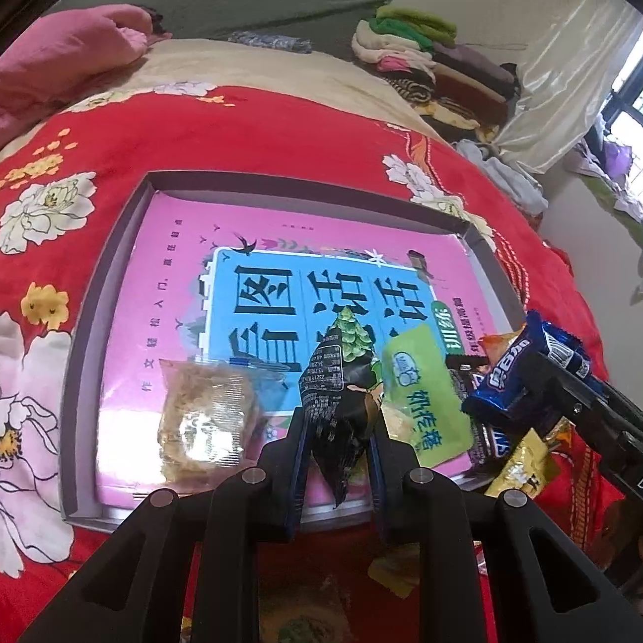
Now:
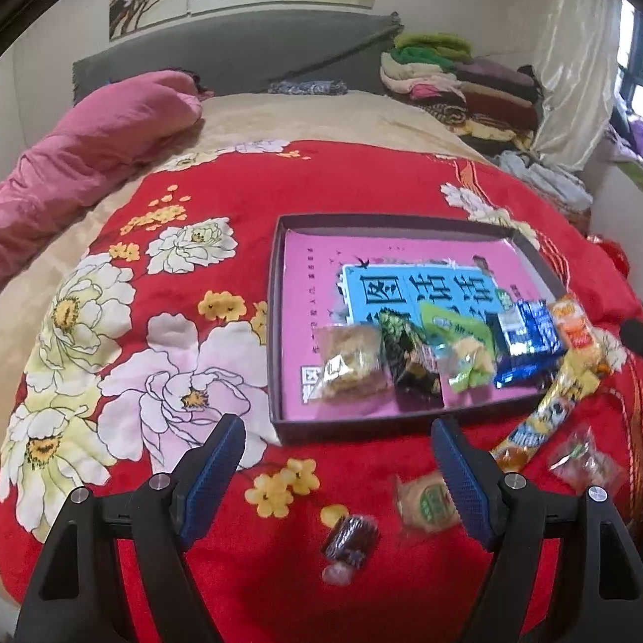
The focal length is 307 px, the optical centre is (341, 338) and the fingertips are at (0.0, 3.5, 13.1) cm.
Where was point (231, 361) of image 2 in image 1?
[46, 390]
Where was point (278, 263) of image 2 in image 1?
[127, 242]
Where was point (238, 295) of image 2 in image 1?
[63, 291]
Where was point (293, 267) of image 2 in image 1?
[147, 247]
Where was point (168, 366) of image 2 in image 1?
out of view
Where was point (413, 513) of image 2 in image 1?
out of view
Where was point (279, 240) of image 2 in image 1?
[138, 206]
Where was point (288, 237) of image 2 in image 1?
[154, 201]
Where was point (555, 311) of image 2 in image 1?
[508, 343]
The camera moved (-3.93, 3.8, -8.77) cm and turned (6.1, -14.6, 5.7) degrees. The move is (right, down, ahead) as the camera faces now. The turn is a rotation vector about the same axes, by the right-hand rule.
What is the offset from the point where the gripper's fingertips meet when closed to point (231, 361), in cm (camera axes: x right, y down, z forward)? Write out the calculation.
In image 1: (46, 390)
Lens distortion: too large to triangulate
Depth ~ 22.4 cm
Right of the camera ~ -8.4 cm
Down from the camera ~ 1.8 cm
Offset = (right, down, depth) - fingertips = (-8.4, 1.8, 22.4) - (0.0, 3.5, 13.1) = (-8.4, -1.7, 9.3) cm
Between the fingers? no
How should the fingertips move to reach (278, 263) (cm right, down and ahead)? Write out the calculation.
In image 1: (127, 242)
Lens distortion: too large to triangulate
Depth ~ 27.3 cm
Right of the camera ~ -5.7 cm
Down from the camera ~ -6.8 cm
Offset = (right, down, depth) - fingertips = (-5.7, -6.8, 27.3) - (0.0, 3.5, 13.1) = (-5.7, -10.3, 14.2) cm
Between the fingers? no
